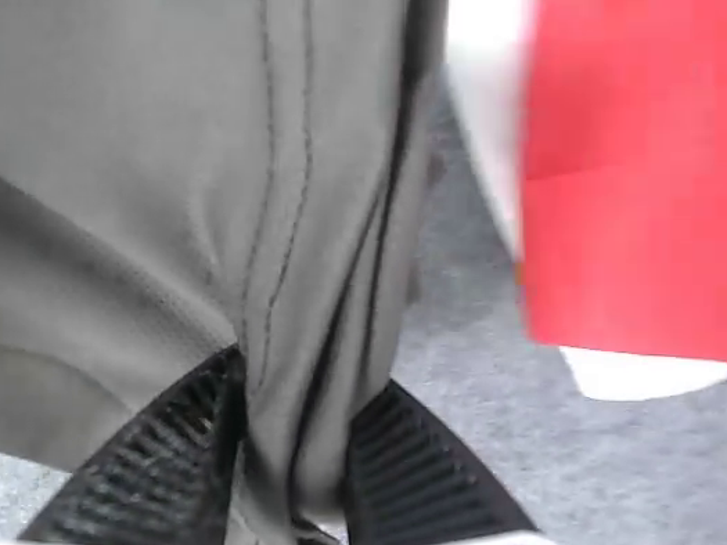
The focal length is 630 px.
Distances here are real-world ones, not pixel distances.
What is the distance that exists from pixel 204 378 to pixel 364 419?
0.031 metres

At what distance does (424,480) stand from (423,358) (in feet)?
0.372

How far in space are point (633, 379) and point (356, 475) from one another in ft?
0.374

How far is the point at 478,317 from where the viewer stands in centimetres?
20.2

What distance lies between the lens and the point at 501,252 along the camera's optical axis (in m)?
0.195

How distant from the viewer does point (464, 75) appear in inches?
6.78

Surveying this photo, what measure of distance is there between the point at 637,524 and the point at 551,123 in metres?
0.146

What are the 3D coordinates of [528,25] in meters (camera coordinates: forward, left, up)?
(0.166, -0.042, 0.064)

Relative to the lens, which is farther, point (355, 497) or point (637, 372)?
point (637, 372)

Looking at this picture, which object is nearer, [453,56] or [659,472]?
[453,56]

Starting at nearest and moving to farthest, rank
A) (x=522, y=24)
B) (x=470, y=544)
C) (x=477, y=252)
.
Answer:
(x=470, y=544) < (x=522, y=24) < (x=477, y=252)

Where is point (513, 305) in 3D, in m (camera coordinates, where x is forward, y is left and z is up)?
(0.200, -0.047, -0.010)

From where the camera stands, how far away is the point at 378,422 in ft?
0.358

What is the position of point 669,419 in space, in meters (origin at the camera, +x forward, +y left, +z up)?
(0.208, -0.098, -0.048)

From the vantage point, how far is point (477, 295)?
0.199 metres

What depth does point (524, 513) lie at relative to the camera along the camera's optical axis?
3.42 inches

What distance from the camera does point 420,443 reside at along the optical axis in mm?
102

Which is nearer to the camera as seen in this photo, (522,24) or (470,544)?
(470,544)

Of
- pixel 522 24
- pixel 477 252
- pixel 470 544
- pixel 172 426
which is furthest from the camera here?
pixel 477 252

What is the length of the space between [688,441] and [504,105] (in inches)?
4.98

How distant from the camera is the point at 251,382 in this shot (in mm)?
121

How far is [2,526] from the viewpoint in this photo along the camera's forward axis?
0.239 m
